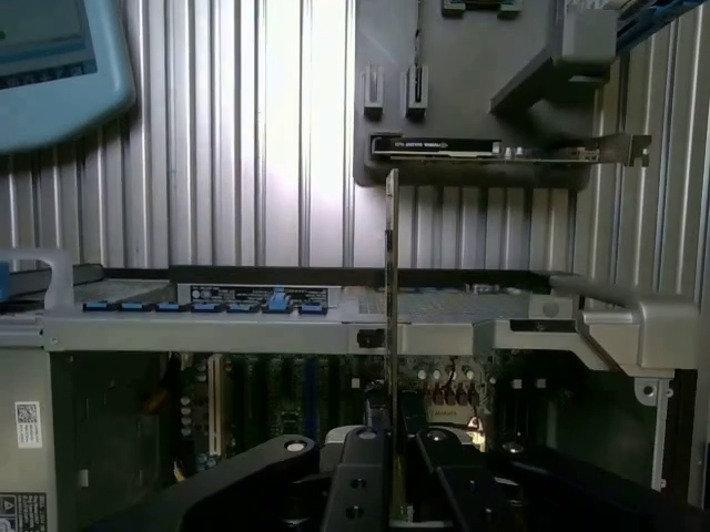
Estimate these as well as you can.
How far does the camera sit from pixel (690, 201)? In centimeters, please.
About 38.8 centimeters.
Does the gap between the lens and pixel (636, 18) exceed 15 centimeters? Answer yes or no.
yes
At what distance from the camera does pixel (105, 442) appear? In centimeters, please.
Close to 28.2 centimeters.
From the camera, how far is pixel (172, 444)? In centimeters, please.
It's roughly 37.8 centimeters from the lens.
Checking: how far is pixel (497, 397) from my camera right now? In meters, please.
About 0.381 meters.
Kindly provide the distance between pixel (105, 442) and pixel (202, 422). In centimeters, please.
Roughly 10.7 centimeters.
